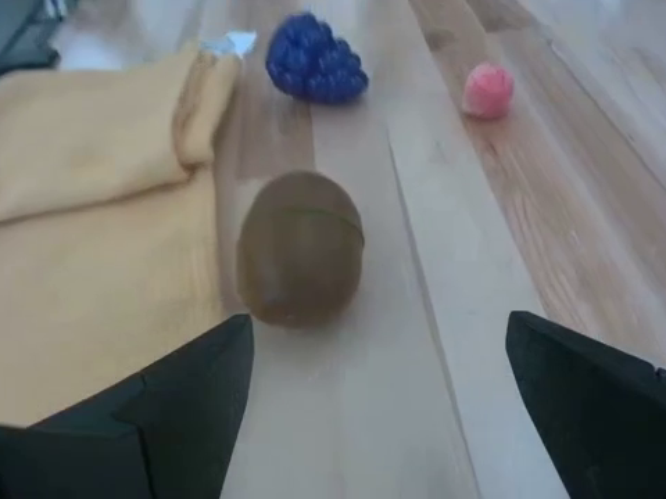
What's the z-distance of the brown fruit located at x=299, y=247 from the camera?
=> around 0.165 metres
What's the z-distance of the point at x=276, y=196 from the camera?
=> around 0.179 metres
What's the z-distance of the point at x=251, y=438 from the camera?
=> around 0.166 metres
What's the z-distance of the point at x=630, y=65 from the camera?
=> around 0.273 metres
What's the z-distance of the point at x=81, y=259 from the camera?
=> around 0.225 metres
What's the z-distance of the point at x=83, y=64 from the camera?
=> around 0.377 metres
how far is the brown fruit located at x=299, y=247 from the point at x=81, y=259 in real life
=> around 0.128 metres
depth of the point at x=139, y=33
=> around 0.399 metres
